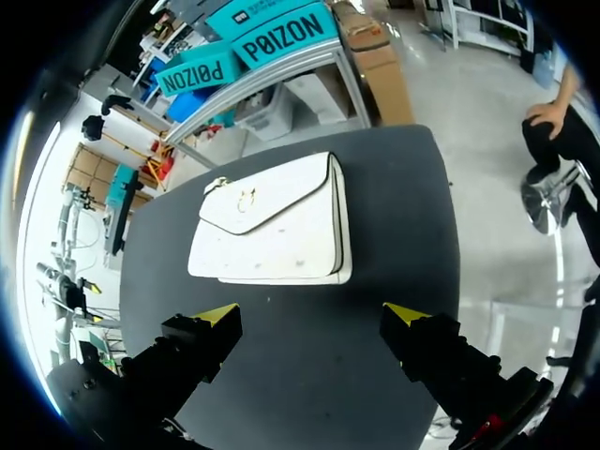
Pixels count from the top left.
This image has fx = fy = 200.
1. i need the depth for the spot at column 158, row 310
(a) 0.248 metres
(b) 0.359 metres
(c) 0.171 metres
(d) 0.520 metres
b
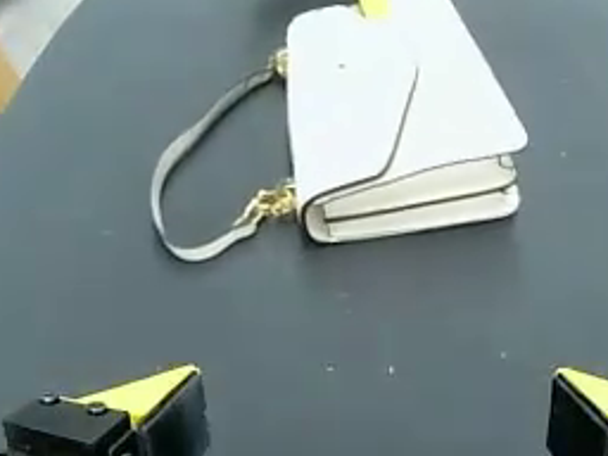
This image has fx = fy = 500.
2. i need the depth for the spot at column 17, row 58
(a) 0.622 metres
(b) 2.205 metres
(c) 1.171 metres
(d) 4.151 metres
b
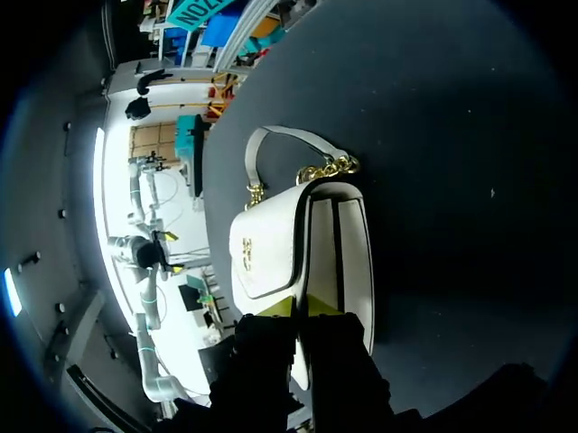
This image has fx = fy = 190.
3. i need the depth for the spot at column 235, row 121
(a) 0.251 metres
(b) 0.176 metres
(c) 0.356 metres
c
